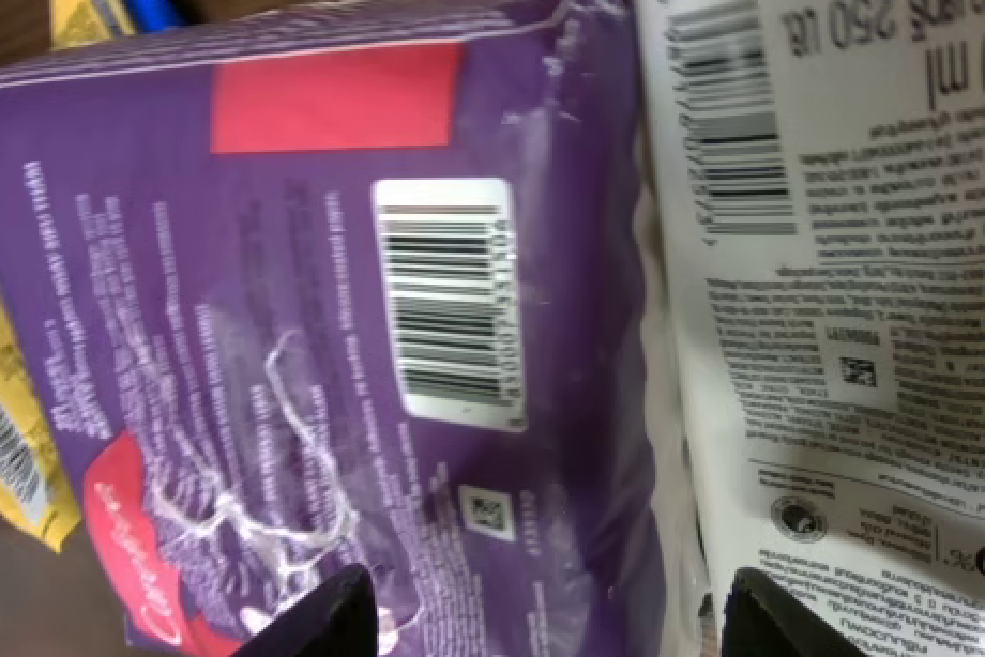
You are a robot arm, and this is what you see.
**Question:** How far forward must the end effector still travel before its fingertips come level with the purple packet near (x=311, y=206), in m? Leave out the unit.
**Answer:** 0.019

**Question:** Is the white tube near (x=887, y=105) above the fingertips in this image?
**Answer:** yes

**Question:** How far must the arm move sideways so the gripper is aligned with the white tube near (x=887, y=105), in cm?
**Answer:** right by 3.6

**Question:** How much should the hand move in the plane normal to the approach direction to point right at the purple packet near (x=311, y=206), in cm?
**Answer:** left by 3.1 / up by 5.1

